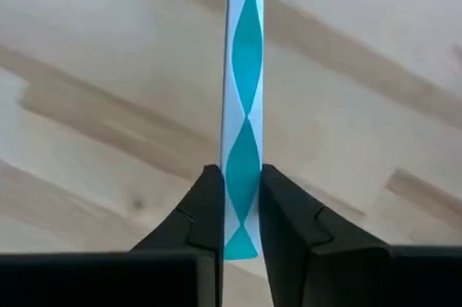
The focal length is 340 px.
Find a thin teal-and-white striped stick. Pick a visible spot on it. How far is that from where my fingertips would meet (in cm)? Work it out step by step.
Where the fingertips would meet: pixel (245, 183), depth ≈ 10.9 cm
Thin teal-and-white striped stick: pixel (244, 67), depth ≈ 9.2 cm
Forward = object depth - fingertip depth = 9.2 - 10.9 = -1.7 cm
Right of the fingertips ≈ -0.2 cm
Down from the fingertips ≈ -3.5 cm
Distance = √(forward² + right² + down²) = √((-1.7)² + (-0.2)² + (-3.5)²) = 3.9 cm
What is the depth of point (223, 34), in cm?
15.4
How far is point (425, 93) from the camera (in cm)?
16.2
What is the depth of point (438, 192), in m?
0.173
